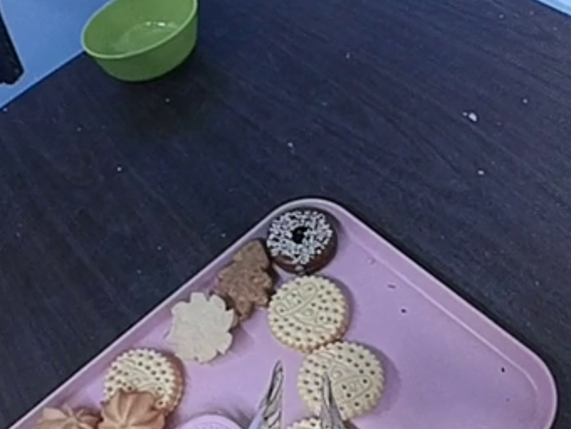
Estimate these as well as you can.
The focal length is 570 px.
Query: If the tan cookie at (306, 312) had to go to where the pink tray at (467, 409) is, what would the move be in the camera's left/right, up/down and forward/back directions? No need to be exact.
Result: 9 centimeters right / 5 centimeters down / 4 centimeters back.
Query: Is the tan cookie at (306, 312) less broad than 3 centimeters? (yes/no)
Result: No.
